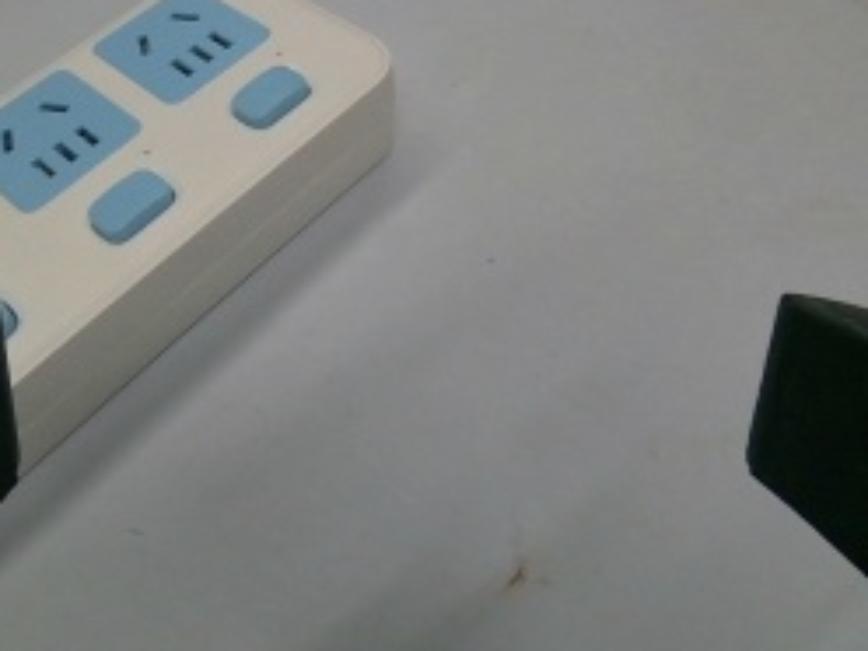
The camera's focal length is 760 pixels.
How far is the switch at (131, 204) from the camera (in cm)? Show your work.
Physical size ~ 1.9 cm
Opposite edges: (96, 233), (164, 178)
Size in pixels = sqrt((164 - 96)**2 + (233 - 178)**2) = 87 px
Distance = focal length * physical size / size in pixels = 760 * 1.9 / 87 = 16.6 cm
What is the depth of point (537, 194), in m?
0.192
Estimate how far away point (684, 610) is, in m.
0.140
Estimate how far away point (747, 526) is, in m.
0.147
